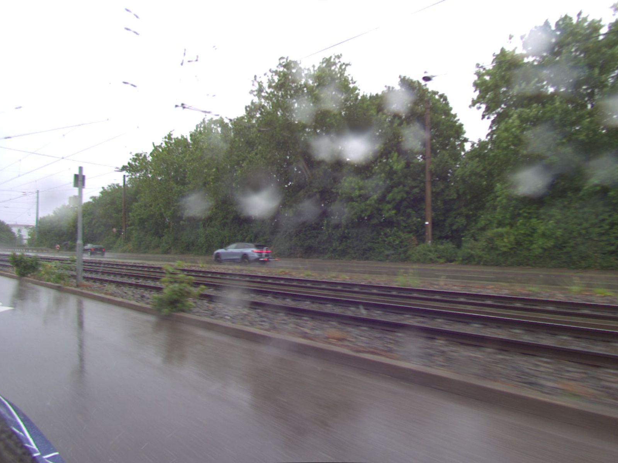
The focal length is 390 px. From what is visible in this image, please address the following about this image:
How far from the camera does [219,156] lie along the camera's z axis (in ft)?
130

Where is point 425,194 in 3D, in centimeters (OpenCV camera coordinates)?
(882, -271, 2871)

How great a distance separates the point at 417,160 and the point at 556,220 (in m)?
10.0

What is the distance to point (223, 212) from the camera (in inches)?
1686

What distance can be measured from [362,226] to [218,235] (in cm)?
1857

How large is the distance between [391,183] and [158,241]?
1402 inches

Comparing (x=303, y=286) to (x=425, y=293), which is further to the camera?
(x=303, y=286)

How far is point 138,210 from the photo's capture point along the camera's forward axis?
190 feet

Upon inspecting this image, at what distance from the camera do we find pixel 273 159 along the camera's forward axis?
1308 inches

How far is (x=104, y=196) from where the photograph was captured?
214ft

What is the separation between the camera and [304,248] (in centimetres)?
3442

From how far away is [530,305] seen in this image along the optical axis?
29.0 feet

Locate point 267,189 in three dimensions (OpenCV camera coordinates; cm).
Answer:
(-368, -362, 3456)

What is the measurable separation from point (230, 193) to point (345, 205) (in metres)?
18.0

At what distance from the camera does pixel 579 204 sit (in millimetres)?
21270

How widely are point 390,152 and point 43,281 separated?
25161mm

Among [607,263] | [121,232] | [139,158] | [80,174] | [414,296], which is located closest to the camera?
[414,296]

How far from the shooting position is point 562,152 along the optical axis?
2133 centimetres

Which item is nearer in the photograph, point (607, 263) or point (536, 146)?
point (607, 263)

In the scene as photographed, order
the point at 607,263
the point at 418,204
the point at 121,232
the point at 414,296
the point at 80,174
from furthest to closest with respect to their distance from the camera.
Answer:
the point at 121,232, the point at 418,204, the point at 607,263, the point at 80,174, the point at 414,296

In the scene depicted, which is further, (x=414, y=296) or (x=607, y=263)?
(x=607, y=263)

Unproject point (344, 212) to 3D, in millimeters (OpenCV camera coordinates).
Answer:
(2967, -1514, 32010)

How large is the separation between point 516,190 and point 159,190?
132ft
